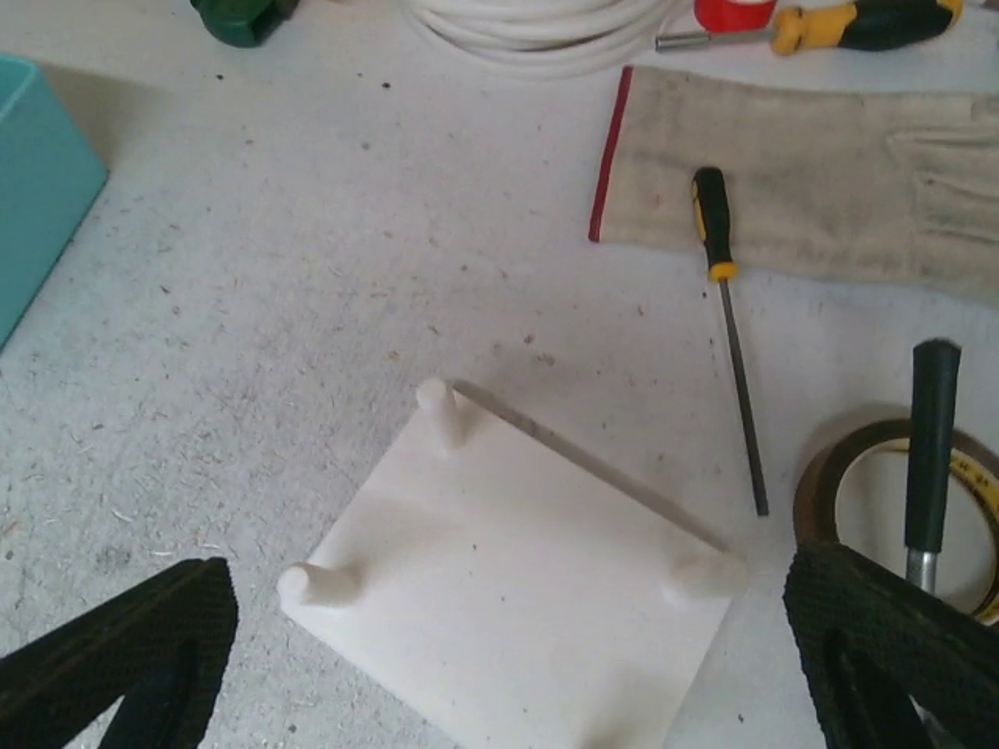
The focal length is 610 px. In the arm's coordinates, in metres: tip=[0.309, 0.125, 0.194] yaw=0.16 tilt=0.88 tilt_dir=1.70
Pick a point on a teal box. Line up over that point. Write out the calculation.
Teal box: pixel (53, 175)
Where the gripper would land: (494, 617)
Gap right in the image ≈ -0.222 m
Gap up in the image ≈ 0.204 m
Image right, in the arm's axes = (cos(yaw), sin(yaw)) = (cos(0.16), sin(0.16)) = (0.987, 0.159)
Image up, in the arm's axes = (-sin(yaw), cos(yaw)) = (-0.159, 0.987)
Move = gap right × image right + gap up × image up = -0.222 × (0.987, 0.159) + 0.204 × (-0.159, 0.987) = (-0.252, 0.166) m
New position = tip + move = (0.309, 0.125) + (-0.252, 0.166) = (0.057, 0.291) m
Distance to move = √((-0.252)² + 0.166²) = 0.302 m
Lined up already (within 0.02 m)? 0.302 ≥ 0.02, so no
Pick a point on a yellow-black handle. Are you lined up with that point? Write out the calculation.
Yellow-black handle: pixel (868, 35)
Where the gripper would land: (494, 617)
Gap right in the image ≈ 0.229 m
Gap up in the image ≈ 0.329 m
Image right, in the arm's axes = (cos(yaw), sin(yaw)) = (cos(0.16), sin(0.16)) = (0.987, 0.159)
Image up, in the arm's axes = (-sin(yaw), cos(yaw)) = (-0.159, 0.987)
Move = gap right × image right + gap up × image up = 0.229 × (0.987, 0.159) + 0.329 × (-0.159, 0.987) = (0.174, 0.361) m
New position = tip + move = (0.309, 0.125) + (0.174, 0.361) = (0.483, 0.486) m
Distance to move = √(0.174² + 0.361²) = 0.401 m
Lined up (within 0.02 m)? 0.401 ≥ 0.02, so no
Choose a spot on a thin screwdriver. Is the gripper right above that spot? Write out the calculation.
Thin screwdriver: pixel (712, 219)
Where the gripper would land: (494, 617)
Gap right in the image ≈ 0.111 m
Gap up in the image ≈ 0.187 m
Image right, in the arm's axes = (cos(yaw), sin(yaw)) = (cos(0.16), sin(0.16)) = (0.987, 0.159)
Image up, in the arm's axes = (-sin(yaw), cos(yaw)) = (-0.159, 0.987)
Move = gap right × image right + gap up × image up = 0.111 × (0.987, 0.159) + 0.187 × (-0.159, 0.987) = (0.080, 0.202) m
New position = tip + move = (0.309, 0.125) + (0.080, 0.202) = (0.389, 0.327) m
Distance to move = √(0.080² + 0.202²) = 0.217 m
Lined up (within 0.02 m)? 0.217 ≥ 0.02, so no
